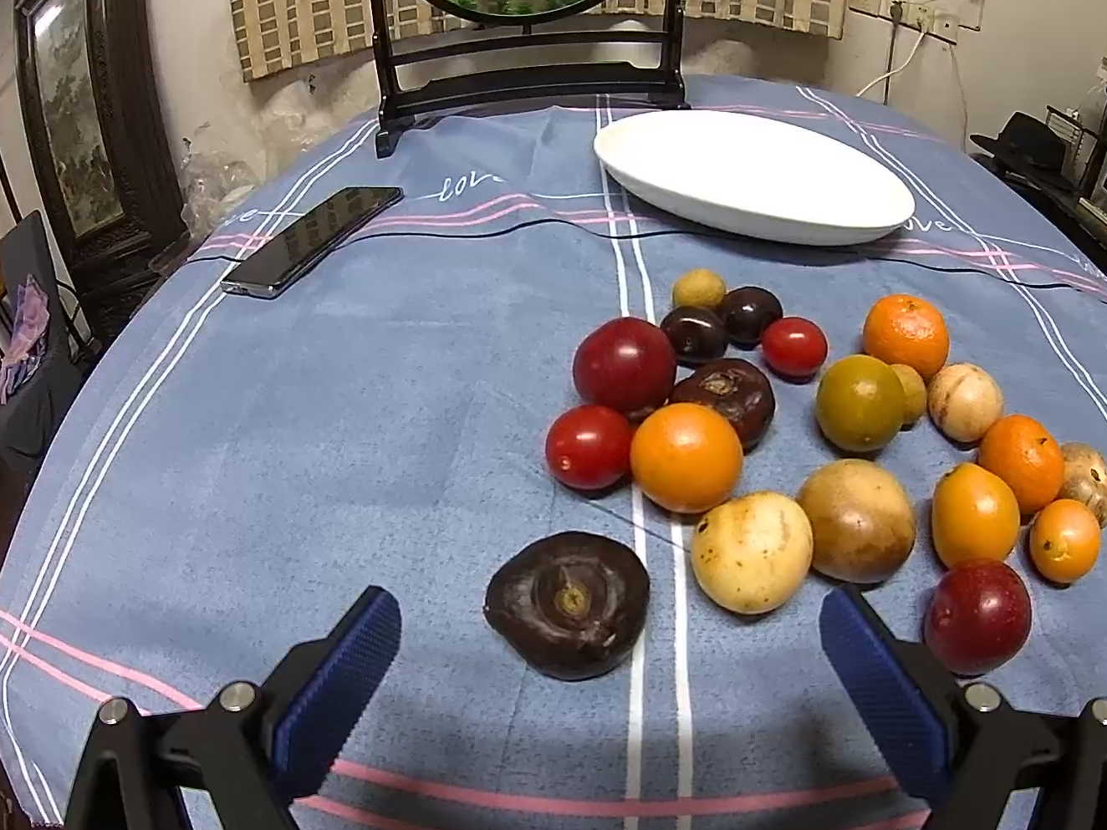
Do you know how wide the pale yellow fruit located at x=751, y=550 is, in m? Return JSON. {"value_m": 0.039}
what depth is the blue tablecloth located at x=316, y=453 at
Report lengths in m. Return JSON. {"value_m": 0.199}
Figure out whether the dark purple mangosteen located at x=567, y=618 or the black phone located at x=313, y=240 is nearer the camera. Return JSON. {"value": "dark purple mangosteen"}
